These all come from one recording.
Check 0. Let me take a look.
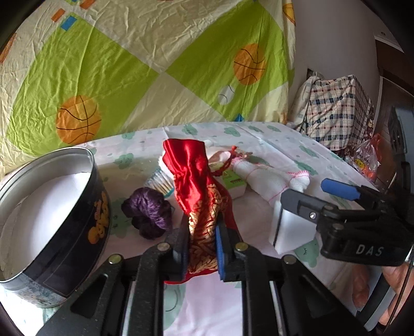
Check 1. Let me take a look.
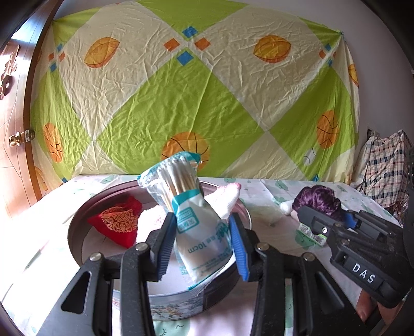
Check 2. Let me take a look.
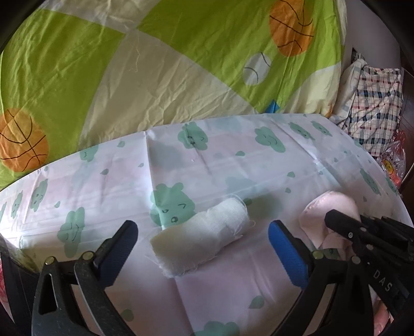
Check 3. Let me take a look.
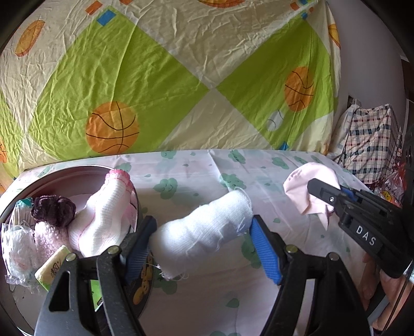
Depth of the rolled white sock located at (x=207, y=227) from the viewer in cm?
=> 10.0 cm.
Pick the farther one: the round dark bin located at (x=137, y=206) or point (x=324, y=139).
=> Point (x=324, y=139).
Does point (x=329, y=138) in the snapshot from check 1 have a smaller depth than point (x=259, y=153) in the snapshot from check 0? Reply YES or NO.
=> NO.
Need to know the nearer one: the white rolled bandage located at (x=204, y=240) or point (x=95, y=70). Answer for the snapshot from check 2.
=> The white rolled bandage located at (x=204, y=240).
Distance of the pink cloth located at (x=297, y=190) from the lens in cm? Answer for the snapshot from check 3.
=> 15.3 cm.
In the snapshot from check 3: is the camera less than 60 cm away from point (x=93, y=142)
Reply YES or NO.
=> YES.
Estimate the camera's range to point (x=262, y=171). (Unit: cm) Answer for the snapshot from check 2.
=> 18.8 cm.
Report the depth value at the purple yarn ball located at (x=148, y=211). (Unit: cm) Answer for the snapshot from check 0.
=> 14.4 cm.
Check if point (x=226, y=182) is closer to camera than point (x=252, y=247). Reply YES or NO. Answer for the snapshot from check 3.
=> NO.
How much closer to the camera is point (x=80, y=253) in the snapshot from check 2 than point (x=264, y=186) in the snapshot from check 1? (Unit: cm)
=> 36.0 cm.
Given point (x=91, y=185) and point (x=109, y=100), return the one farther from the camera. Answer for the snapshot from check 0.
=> Point (x=109, y=100).
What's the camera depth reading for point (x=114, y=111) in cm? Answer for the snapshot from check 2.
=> 21.1 cm.
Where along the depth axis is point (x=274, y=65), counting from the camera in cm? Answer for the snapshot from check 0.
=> 43.4 cm.
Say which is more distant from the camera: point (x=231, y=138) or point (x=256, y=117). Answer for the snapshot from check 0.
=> Point (x=256, y=117).
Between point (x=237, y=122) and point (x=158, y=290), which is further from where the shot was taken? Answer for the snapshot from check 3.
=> Point (x=237, y=122).
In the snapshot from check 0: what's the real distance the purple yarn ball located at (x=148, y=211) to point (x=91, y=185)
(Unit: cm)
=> 7.4 cm.
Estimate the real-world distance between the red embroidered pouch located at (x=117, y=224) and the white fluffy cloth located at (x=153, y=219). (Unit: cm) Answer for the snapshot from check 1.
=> 6.7 cm.
